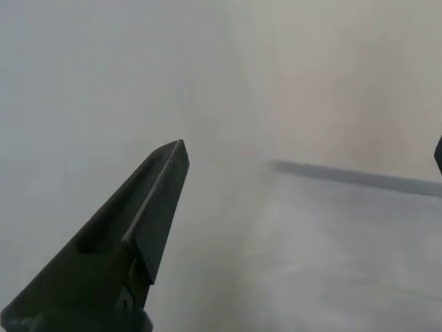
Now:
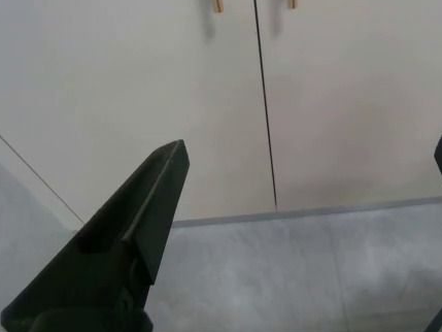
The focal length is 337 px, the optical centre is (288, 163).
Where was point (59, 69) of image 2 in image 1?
[344, 19]
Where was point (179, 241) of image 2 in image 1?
[346, 195]
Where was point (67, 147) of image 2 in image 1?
[312, 85]
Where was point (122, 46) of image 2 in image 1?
[399, 6]
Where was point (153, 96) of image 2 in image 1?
[401, 51]
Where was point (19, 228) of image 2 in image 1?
[251, 142]
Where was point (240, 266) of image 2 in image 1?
[398, 228]
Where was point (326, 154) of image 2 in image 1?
out of view
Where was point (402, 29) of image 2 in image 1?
out of view
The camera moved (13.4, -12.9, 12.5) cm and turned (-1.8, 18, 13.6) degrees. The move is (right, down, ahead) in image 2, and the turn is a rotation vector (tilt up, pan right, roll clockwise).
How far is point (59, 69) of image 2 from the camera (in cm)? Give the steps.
In image 1: (344, 19)
Lens distortion: small
Corrected for the turn = (344, 19) rotated by (1.8, -18, -13.6) degrees = (200, 8)
Parallax in x = 200 - 59 = 141 px
Pixels from centre = 200 - 288 = -88 px
Depth = (focal length * move right - pixels from centre * move ahead) / parallax = (337 * 13.4 - (-88) * 12.5) / 141 = (4515.8 - (-1100)) / 141 = 5615.8 / 141 = 39.8 cm
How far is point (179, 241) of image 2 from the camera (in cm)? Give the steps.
In image 1: (346, 195)
Lens distortion: small
Corrected for the turn = (346, 195) rotated by (1.8, -18, -13.6) degrees = (245, 182)
Parallax in x = 245 - 179 = 66 px
Pixels from centre = 245 - 288 = -43 px
Depth = (focal length * move right - pixels from centre * move ahead) / parallax = (337 * 13.4 - (-43) * 12.5) / 66 = (4515.8 - (-537.5)) / 66 = 5053.3 / 66 = 76.6 cm
